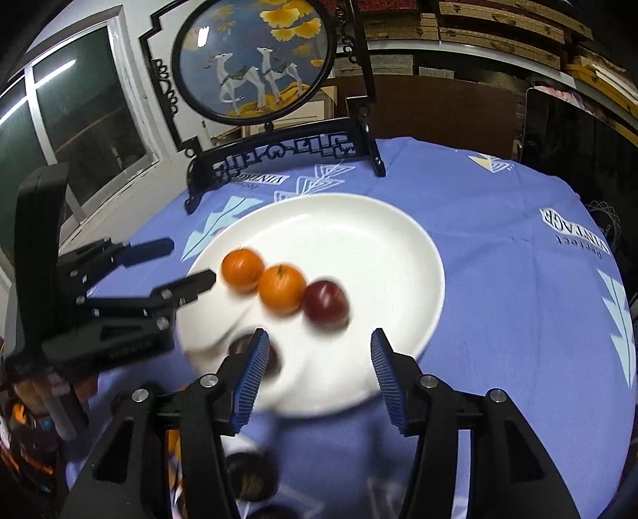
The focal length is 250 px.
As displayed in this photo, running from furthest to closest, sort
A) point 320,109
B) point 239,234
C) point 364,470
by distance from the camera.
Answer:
point 320,109 > point 239,234 > point 364,470

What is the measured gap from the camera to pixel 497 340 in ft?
0.55

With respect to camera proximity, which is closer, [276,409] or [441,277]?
[276,409]

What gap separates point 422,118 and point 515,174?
27.25 inches

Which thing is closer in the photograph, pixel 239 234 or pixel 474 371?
pixel 474 371

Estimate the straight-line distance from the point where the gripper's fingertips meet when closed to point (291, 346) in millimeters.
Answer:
80

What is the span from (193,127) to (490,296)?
5.021 ft

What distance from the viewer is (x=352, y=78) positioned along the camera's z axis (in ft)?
2.86

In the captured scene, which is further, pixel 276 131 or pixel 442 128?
pixel 442 128

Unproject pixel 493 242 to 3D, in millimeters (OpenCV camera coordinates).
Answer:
(204, -34, 236)

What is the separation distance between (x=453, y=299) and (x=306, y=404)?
16.0 centimetres

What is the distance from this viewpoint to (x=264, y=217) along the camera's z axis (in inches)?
11.95

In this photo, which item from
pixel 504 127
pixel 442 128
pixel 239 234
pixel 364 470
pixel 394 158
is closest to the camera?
pixel 364 470

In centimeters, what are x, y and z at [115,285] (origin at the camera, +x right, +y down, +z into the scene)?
(-36.2, 2.4, 32.0)

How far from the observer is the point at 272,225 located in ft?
1.00

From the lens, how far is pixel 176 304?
0.13 m

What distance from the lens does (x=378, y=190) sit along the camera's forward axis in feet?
1.18

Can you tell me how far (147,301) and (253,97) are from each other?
1.333 ft

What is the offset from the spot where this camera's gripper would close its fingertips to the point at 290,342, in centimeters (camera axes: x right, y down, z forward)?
(-2.7, 2.4, 7.4)

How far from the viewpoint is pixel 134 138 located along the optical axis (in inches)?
35.72

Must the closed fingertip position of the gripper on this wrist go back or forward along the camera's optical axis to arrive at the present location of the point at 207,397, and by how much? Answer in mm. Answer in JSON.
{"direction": "back", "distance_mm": 64}

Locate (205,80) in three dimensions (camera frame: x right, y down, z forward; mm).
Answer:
(-213, -352, 312)

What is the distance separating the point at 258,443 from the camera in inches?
5.93

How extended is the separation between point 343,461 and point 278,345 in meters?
0.11

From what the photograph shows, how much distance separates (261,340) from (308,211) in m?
0.23

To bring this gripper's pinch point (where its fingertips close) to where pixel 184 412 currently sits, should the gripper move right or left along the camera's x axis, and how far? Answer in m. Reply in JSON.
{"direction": "left", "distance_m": 0.042}

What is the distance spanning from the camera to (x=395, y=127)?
940 mm
